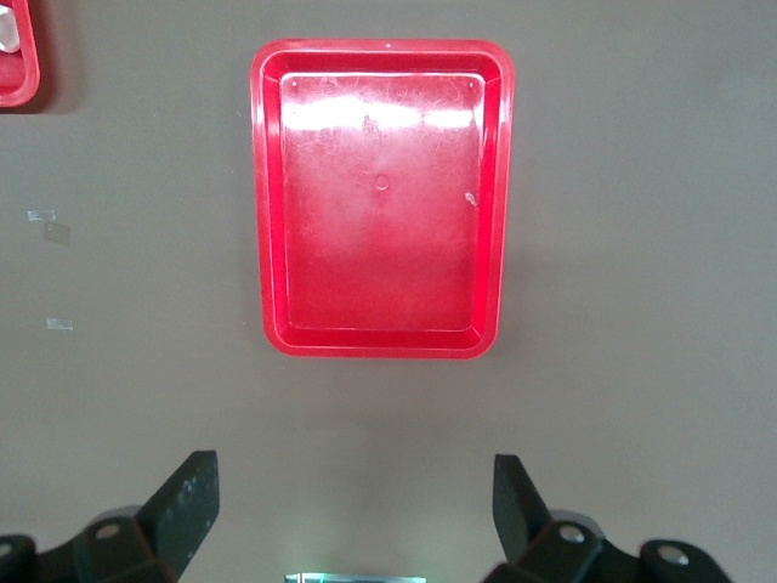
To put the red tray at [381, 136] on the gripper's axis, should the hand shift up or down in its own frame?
You'd move up.
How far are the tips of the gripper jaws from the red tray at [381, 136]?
Around 41.3 centimeters, I'd say.
